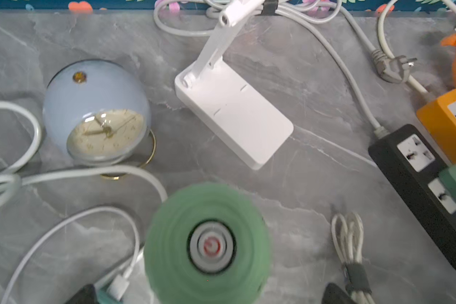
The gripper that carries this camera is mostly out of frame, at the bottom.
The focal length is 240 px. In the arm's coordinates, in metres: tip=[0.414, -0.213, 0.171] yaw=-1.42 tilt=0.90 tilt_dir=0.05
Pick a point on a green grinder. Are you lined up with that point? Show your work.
Green grinder: pixel (205, 252)
Where the gripper would land if it went straight down: (205, 290)
Offset right in the image ~ 0.000 m
Offset up in the image ~ 0.018 m
Image right, in the arm's axes = (cos(yaw), sin(yaw)) = (cos(-1.42), sin(-1.42)) = (0.150, -0.989)
Image up, in the arm's axes = (-sin(yaw), cos(yaw)) = (0.989, 0.150)
Move = offset right * image right + offset up * image up = 0.000 * (0.150, -0.989) + 0.018 * (0.989, 0.150) = (0.018, 0.003) m
New position = tip + move = (0.414, -0.213) + (0.018, 0.003) = (0.432, -0.210) m
Length of the move = sqrt(0.018**2 + 0.003**2) = 0.018 m
Lined up (within 0.02 m)? 0.018 < 0.02, so yes
